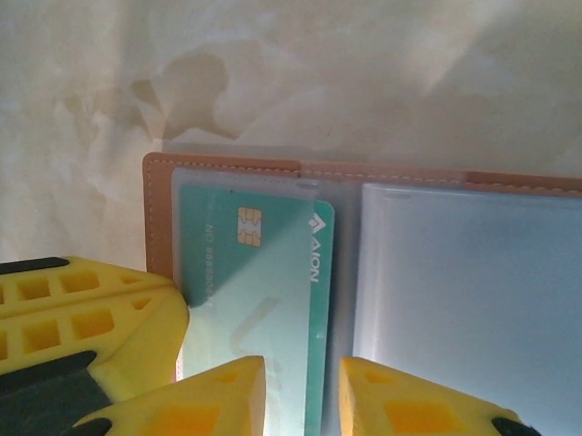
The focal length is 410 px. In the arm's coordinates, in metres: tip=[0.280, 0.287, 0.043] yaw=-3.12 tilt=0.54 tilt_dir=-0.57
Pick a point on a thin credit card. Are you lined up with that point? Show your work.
Thin credit card: at (253, 250)
Spot straight below the gripper: (342, 333)
Error right in the image ≈ -0.025 m
Error up in the image ≈ 0.024 m
Image right, in the arm's axes = (cos(yaw), sin(yaw)) = (cos(-3.12), sin(-3.12)) = (-1.000, -0.022)
Image up, in the arm's axes = (-sin(yaw), cos(yaw)) = (0.022, -1.000)
Move = error right × image right + error up × image up = -0.025 × (-1.000, -0.022) + 0.024 × (0.022, -1.000) = (0.026, -0.023) m
New position = tip + move = (0.280, 0.287) + (0.026, -0.023) = (0.306, 0.264) m
Length of the move = √(0.026² + (-0.023)²) = 0.035 m
Lined up (within 0.02 m)? 0.035 ≥ 0.02, so no
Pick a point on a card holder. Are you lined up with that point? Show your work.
Card holder: at (340, 181)
Spot straight below the gripper: (342, 333)
Error right in the image ≈ -0.003 m
Error up in the image ≈ 0.043 m
Image right, in the arm's axes = (cos(yaw), sin(yaw)) = (cos(-3.12), sin(-3.12)) = (-1.000, -0.022)
Image up, in the arm's axes = (-sin(yaw), cos(yaw)) = (0.022, -1.000)
Move = error right × image right + error up × image up = -0.003 × (-1.000, -0.022) + 0.043 × (0.022, -1.000) = (0.004, -0.043) m
New position = tip + move = (0.280, 0.287) + (0.004, -0.043) = (0.284, 0.244) m
Length of the move = √(0.004² + (-0.043)²) = 0.043 m
Lined up (within 0.02 m)? 0.043 ≥ 0.02, so no
